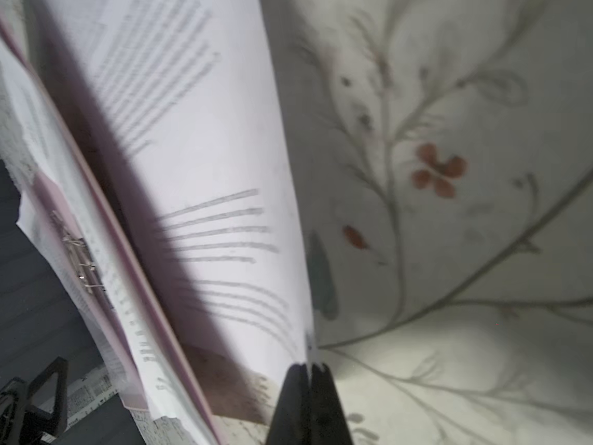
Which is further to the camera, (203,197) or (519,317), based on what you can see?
(203,197)

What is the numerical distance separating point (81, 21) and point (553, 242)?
0.198 meters

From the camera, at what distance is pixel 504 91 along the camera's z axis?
5.7 centimetres

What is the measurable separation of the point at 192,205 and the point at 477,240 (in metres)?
0.114

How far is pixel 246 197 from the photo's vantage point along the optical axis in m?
0.122

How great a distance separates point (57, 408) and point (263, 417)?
0.342 metres

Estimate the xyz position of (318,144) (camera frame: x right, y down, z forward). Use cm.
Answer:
(0.6, -2.0, 9.3)

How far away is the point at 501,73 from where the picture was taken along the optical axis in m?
0.057

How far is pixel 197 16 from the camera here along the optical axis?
0.095 metres

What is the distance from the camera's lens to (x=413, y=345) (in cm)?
10.0

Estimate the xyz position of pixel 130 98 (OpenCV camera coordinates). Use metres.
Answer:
(-0.073, -0.052, 0.152)

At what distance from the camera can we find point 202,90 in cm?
10.9

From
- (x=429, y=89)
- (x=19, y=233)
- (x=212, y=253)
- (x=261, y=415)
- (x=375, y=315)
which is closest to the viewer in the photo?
(x=429, y=89)

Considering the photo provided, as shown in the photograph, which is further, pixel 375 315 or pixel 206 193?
pixel 206 193

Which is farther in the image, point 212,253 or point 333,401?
point 212,253

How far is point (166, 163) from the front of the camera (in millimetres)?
152

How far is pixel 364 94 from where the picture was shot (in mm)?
77

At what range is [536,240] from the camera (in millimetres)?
65

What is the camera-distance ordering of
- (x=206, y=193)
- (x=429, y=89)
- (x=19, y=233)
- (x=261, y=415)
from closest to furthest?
(x=429, y=89) → (x=206, y=193) → (x=261, y=415) → (x=19, y=233)

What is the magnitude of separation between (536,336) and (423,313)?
0.026 metres

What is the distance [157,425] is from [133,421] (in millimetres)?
295

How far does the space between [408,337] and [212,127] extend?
0.085 m

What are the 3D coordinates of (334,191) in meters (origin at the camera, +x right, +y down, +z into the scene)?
(0.011, -0.009, 0.097)
